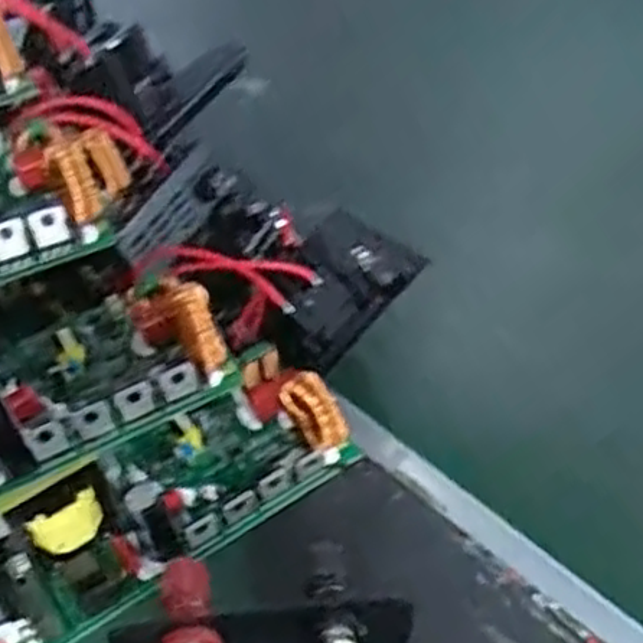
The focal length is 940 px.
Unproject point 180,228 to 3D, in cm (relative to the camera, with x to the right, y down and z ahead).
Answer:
(-7.7, -5.1, 51.6)

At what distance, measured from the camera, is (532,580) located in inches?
16.14

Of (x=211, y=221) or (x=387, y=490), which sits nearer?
(x=387, y=490)

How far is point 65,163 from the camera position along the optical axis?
439 mm

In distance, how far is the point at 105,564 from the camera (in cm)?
41.8

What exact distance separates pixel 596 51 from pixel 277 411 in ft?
2.663

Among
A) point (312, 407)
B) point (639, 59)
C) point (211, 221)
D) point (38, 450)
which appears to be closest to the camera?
point (38, 450)

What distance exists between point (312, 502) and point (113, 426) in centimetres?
10.5

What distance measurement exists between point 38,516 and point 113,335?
97 mm

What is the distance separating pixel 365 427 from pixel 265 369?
58 mm

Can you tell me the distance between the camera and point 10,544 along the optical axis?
1.450ft

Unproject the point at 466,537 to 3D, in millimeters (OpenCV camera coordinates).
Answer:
(65, 97, 425)

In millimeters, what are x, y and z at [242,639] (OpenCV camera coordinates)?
(-25, 102, 299)

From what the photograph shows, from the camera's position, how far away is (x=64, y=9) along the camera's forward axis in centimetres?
68.8

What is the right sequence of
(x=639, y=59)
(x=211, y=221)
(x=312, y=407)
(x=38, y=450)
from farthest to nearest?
(x=639, y=59) > (x=211, y=221) > (x=312, y=407) > (x=38, y=450)

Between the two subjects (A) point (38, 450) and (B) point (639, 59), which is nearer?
(A) point (38, 450)

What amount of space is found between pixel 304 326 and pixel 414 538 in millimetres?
124

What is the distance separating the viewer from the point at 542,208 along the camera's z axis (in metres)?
1.265

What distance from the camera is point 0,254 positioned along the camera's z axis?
0.444 m

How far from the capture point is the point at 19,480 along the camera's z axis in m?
0.389

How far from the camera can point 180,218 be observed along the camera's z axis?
0.515 m

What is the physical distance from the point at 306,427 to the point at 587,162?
33.89 inches

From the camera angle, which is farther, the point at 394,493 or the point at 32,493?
the point at 394,493
